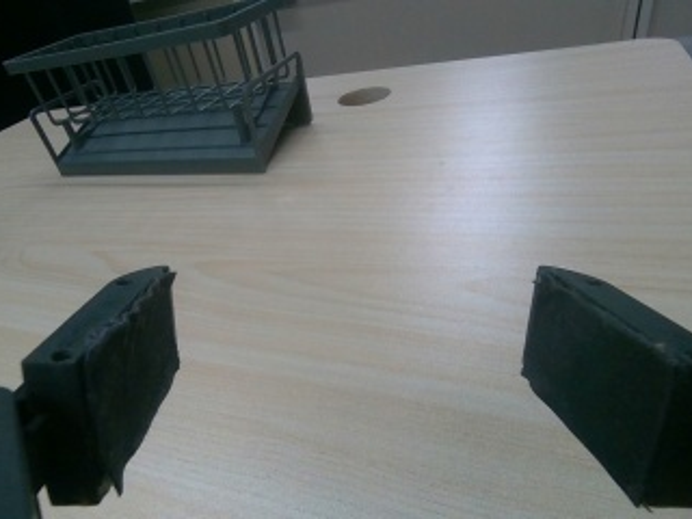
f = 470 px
So how far is the point at (301,357) from the point at (429,355), in cm? Roughly is fine. Digits only.
Answer: 5
Can you see whether the point at (334,476) or the point at (215,331) is farther from the camera?
Answer: point at (215,331)
distance camera the point at (150,407)
Give it in cm. Roughly is fine. Digits only.
Answer: 8
Which is farther away in this picture, the point at (455,184) or the point at (429,355)?
Answer: point at (455,184)
From where the camera sits, does the point at (301,357) lie nearer than the point at (150,258)?
Answer: Yes
